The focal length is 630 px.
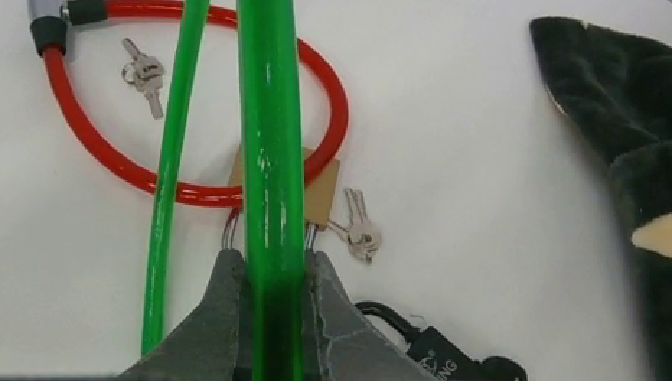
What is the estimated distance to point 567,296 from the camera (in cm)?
40.9

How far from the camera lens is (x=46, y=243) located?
1.183 ft

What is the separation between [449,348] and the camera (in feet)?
1.160

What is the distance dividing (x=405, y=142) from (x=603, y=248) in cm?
15.0

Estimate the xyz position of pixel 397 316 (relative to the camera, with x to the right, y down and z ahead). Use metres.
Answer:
(0.035, 0.074, 0.368)

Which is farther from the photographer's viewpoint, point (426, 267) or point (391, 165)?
point (391, 165)

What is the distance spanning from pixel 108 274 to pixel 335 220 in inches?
5.66

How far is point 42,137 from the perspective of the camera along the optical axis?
1.288ft

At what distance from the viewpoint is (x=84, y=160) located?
391 mm

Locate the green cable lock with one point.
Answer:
(264, 133)

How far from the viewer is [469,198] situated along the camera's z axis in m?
0.432

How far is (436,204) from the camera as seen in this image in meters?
0.425

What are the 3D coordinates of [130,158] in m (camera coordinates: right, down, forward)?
(-0.134, -0.021, 0.398)

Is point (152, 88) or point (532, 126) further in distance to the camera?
point (532, 126)

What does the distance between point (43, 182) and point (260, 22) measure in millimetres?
306

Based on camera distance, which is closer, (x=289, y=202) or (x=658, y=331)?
(x=289, y=202)

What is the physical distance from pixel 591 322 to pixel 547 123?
152mm

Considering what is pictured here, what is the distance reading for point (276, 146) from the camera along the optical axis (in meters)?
0.122
